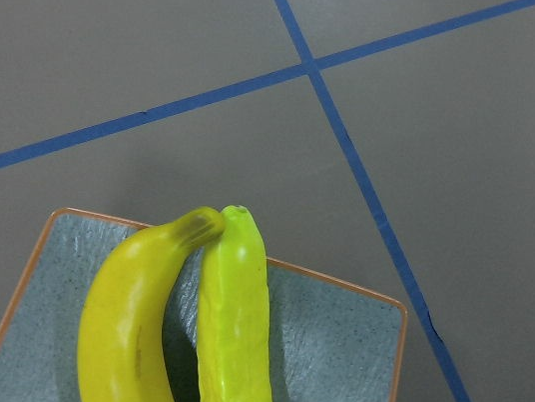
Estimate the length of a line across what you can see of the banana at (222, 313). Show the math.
Physical span: about 3.8 cm
Opposite edges: (196, 315), (268, 312)
Span in pixels = sqrt((268 - 196)^2 + (315 - 312)^2) = 72 px
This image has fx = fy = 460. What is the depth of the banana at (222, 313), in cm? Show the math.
Distance = focal length * physical span / span in pixels = 460 * 3.8 / 72 = 24.3 cm
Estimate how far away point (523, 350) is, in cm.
34.0
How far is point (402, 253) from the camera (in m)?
0.346
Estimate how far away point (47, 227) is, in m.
0.251
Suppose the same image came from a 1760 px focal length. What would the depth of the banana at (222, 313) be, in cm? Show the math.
Distance = focal length * physical span / span in pixels = 1760 * 3.8 / 72 = 92.9 cm
